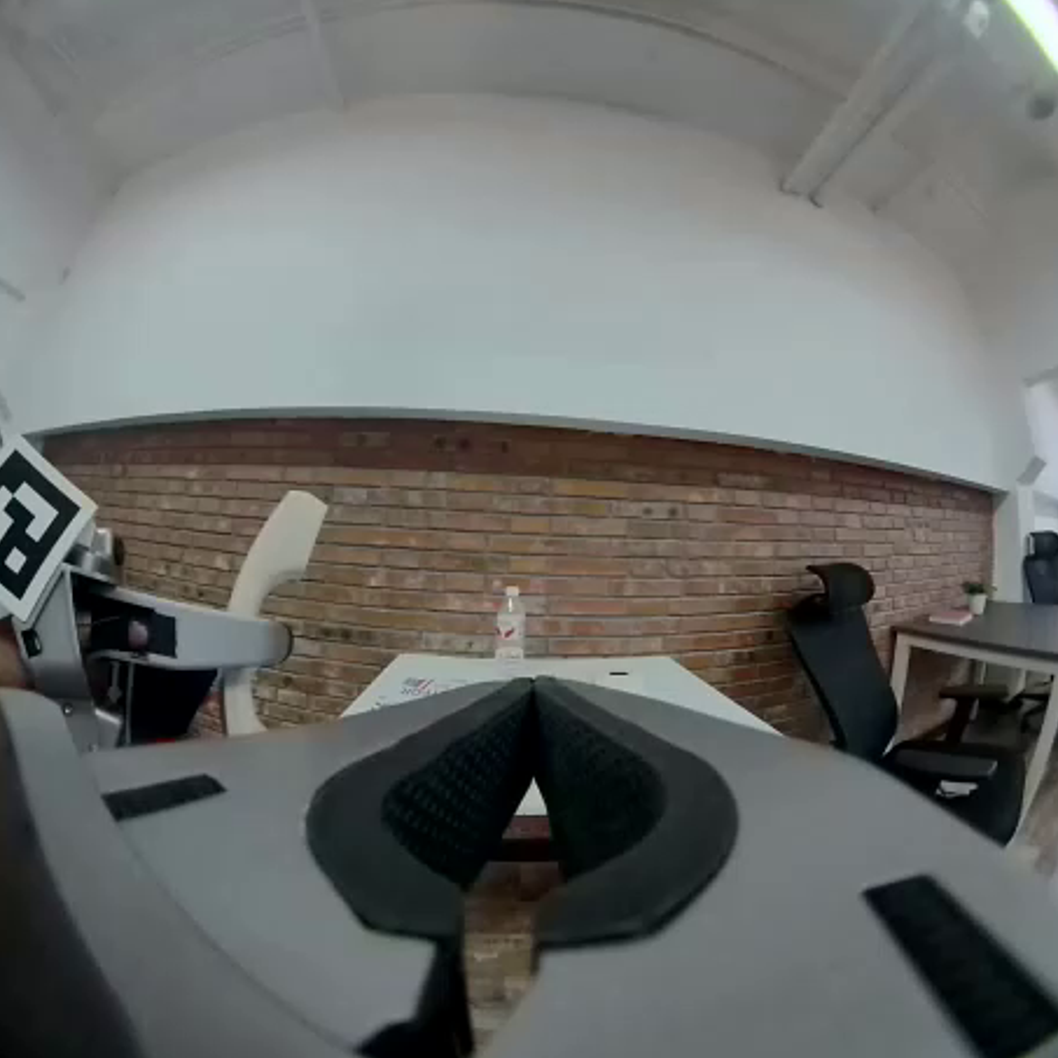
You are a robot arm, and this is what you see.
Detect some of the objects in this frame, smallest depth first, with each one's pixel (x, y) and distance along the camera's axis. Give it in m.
- grey desk: [409, 676]; 0.722 m
- clear plastic bottle: [510, 624]; 0.834 m

